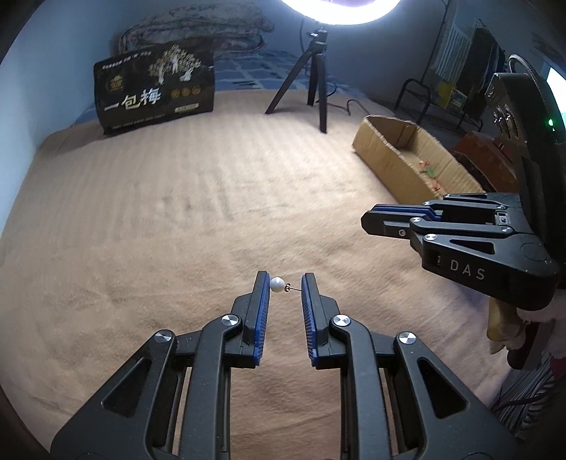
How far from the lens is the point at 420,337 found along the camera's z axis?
0.545ft

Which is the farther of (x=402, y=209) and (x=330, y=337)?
(x=402, y=209)

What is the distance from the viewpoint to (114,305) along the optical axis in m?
0.14

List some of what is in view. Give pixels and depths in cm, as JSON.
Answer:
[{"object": "white pearl earring", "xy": [277, 284], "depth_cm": 11.8}, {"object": "tan blanket", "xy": [177, 219], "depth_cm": 21.2}]

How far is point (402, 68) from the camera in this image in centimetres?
148.3

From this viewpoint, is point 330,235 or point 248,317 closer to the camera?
point 248,317

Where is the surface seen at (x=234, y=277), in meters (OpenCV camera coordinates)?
(-0.043, 0.048, 0.184)

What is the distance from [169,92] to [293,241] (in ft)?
1.14

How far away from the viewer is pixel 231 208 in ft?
0.76

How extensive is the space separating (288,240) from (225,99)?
380 mm

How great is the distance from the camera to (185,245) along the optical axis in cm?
19.5

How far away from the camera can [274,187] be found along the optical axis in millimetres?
260

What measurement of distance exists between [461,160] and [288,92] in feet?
5.11

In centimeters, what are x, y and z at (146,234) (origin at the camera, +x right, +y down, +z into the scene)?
(-14.2, 1.1, 19.4)

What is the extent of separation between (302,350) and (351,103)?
595mm

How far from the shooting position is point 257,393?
0.13m

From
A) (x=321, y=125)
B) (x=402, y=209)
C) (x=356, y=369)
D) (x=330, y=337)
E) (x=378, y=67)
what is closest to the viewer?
(x=356, y=369)

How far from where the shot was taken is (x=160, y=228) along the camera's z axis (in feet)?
0.66
